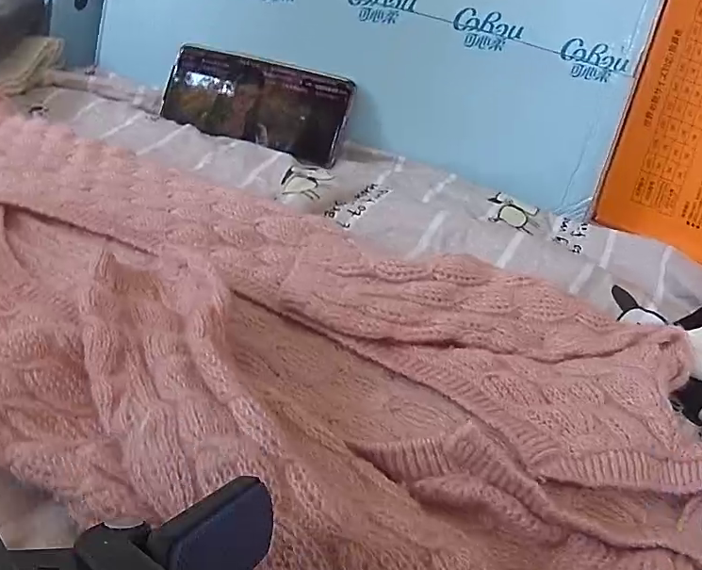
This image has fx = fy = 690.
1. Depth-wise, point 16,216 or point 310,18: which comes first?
point 16,216
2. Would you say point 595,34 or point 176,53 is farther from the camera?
point 176,53
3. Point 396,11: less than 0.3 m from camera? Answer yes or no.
No.
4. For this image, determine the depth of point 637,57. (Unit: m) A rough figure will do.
0.51
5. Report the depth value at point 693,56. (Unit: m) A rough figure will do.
0.53
